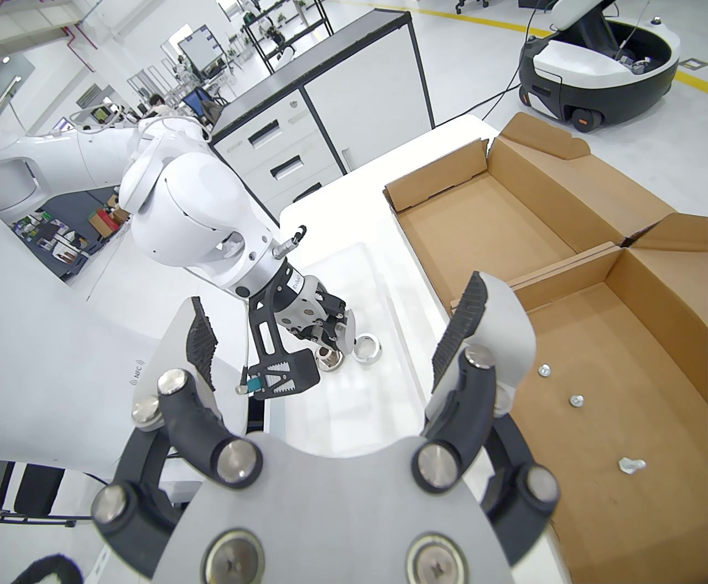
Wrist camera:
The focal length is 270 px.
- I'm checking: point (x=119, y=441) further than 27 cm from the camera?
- yes
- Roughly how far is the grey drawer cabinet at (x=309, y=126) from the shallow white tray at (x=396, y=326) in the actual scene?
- Estimated: 81.9 cm.
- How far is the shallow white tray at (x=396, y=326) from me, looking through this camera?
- It's about 43.0 cm away.
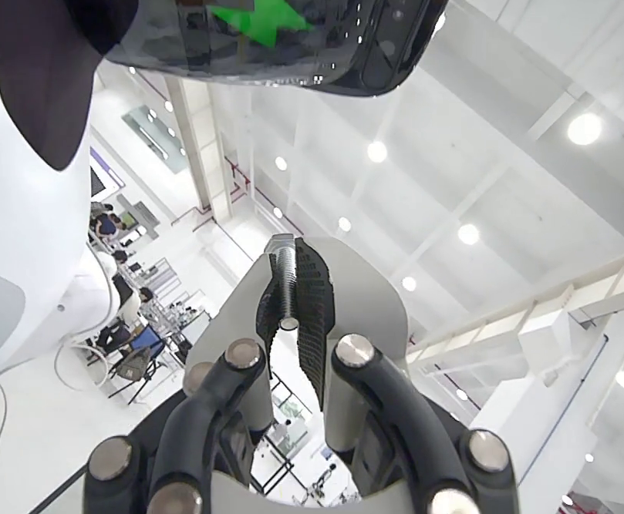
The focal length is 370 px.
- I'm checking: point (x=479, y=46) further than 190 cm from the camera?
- yes
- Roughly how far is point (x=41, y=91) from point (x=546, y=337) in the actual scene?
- Estimated: 370.9 cm.
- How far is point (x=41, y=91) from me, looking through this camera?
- It's about 17.2 cm away.
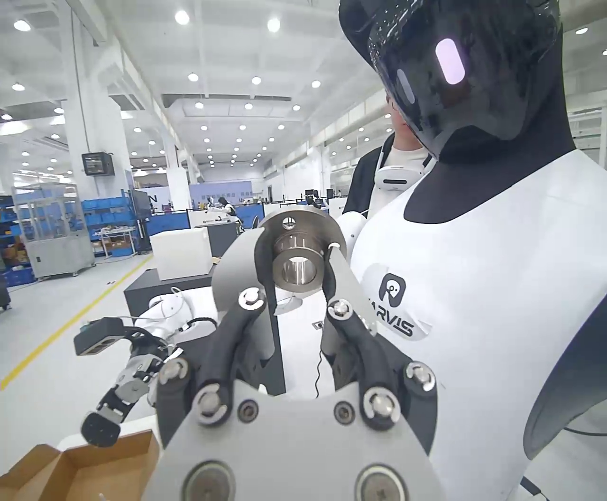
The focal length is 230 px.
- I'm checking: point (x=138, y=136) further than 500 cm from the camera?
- yes
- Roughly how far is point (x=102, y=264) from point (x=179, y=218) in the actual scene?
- Estimated: 219.3 cm.
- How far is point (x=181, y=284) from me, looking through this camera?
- It's about 115.9 cm away.
